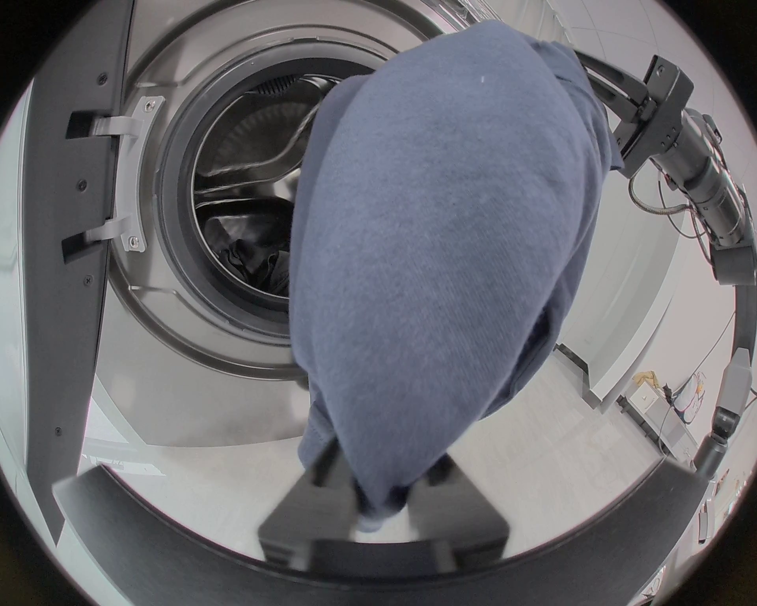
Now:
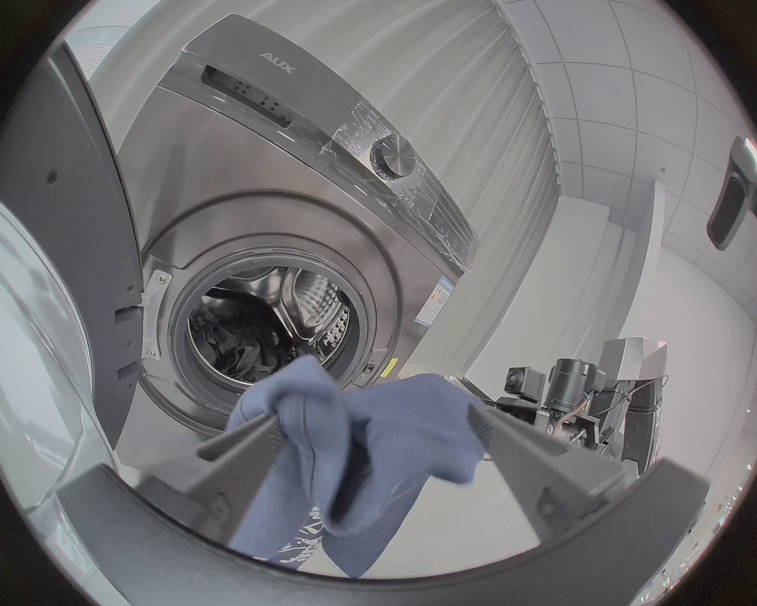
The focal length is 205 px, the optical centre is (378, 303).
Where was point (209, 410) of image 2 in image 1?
[234, 335]
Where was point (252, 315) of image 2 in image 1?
[283, 230]
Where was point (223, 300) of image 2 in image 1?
[248, 215]
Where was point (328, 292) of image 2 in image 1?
hidden
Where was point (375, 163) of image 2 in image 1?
out of view
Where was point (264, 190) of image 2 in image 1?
out of view
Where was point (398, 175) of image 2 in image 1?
out of view
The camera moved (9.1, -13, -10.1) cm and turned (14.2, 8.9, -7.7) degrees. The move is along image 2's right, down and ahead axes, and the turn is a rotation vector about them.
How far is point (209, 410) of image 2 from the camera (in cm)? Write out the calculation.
In image 1: (234, 335)
Lens distortion: too large to triangulate
Depth by eye: about 26.8 cm
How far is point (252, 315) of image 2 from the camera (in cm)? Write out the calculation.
In image 1: (283, 230)
Lens distortion: too large to triangulate
Depth by eye: about 53.0 cm
